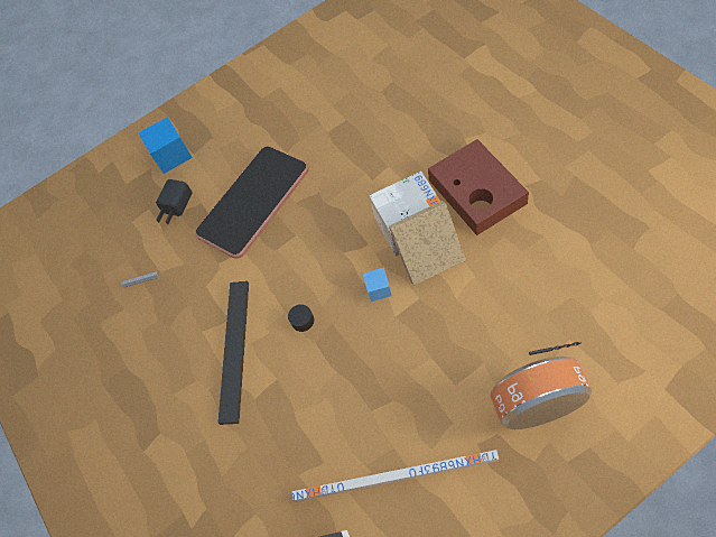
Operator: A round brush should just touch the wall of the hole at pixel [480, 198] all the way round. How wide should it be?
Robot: Approximately 2.6 cm.
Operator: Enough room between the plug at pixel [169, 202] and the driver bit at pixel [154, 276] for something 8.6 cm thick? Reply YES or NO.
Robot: NO.
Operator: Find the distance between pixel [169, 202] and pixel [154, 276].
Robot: Approximately 9.1 cm.
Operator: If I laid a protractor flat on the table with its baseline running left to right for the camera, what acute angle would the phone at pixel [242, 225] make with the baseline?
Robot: Approximately 57°.
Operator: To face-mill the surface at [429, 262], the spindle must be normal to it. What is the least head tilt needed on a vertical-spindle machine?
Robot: Approximately 54°.
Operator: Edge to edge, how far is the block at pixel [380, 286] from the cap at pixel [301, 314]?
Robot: Approximately 6.3 cm.
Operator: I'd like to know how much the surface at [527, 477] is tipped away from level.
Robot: Approximately 0°.
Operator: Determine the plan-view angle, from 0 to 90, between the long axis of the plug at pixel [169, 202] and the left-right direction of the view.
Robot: Approximately 73°.
